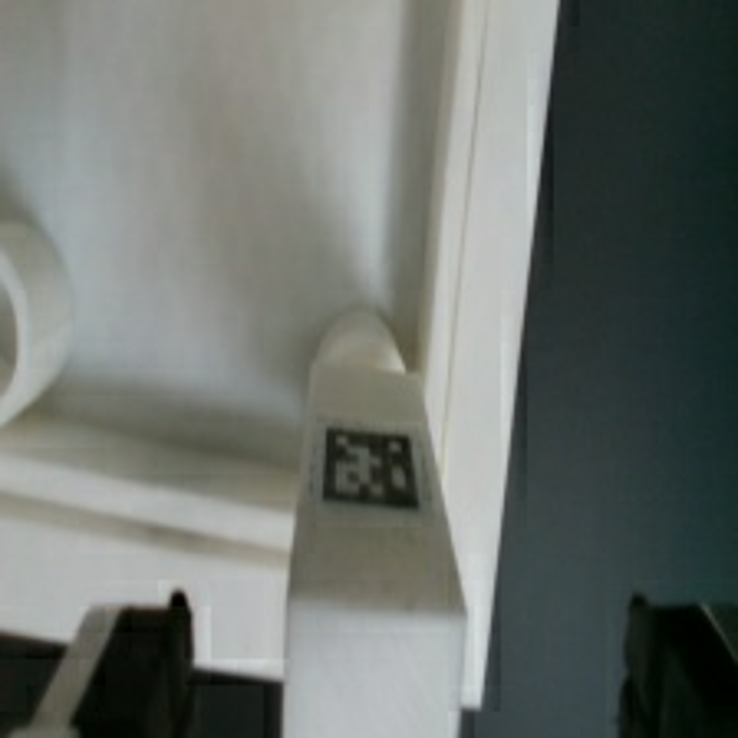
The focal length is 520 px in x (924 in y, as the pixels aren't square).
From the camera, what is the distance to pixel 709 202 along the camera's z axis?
188 mm

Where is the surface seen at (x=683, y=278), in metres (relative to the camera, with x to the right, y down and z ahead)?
(0.113, -0.017, 0.190)

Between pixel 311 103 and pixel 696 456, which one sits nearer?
pixel 311 103

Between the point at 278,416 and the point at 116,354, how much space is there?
5.5cm

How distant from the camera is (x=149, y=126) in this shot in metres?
0.17

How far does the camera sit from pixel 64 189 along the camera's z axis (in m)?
0.17

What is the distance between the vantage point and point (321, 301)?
178 mm

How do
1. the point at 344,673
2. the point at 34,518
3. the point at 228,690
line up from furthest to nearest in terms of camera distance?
the point at 228,690 → the point at 34,518 → the point at 344,673

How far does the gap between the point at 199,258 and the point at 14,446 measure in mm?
62

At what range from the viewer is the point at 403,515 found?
10.3 cm

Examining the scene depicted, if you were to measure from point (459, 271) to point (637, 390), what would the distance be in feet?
0.28

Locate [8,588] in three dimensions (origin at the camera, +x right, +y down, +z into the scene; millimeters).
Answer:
(-109, 38, 154)

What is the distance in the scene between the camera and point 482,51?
14.9 cm

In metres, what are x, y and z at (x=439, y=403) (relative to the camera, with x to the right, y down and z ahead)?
(0.020, 0.007, 0.158)

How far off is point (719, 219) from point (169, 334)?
196 mm

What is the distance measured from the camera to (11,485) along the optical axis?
15.3 cm

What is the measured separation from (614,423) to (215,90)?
0.510ft

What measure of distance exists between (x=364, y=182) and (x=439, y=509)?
87mm

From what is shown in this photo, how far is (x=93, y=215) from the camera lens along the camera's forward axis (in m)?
0.17

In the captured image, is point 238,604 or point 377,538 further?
point 238,604

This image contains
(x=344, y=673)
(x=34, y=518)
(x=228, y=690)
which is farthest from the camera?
(x=228, y=690)

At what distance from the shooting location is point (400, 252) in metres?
0.18
